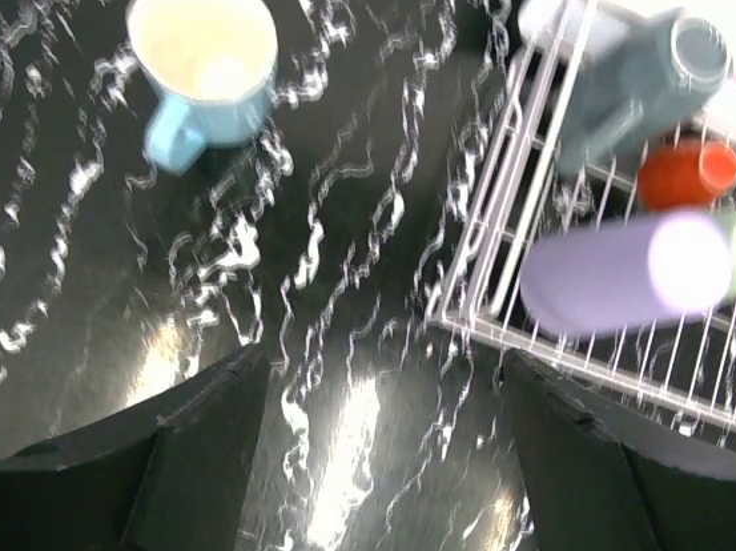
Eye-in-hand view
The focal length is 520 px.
> Measuring each object's horizontal distance from the right edge of the image, which is farther, the orange mug or the light blue cup?
the light blue cup
> Assuming grippers parked at each side edge of the image and the closer one picks things up, will the right gripper pick up the orange mug?
yes
> Cropping away the lower part of the picture bit by bit, which of the light blue cup or the orange mug is the last to remain?
the light blue cup
> Cropping slivers off the image's lower edge, which object is lost sooner, the orange mug or the light blue cup?
the orange mug
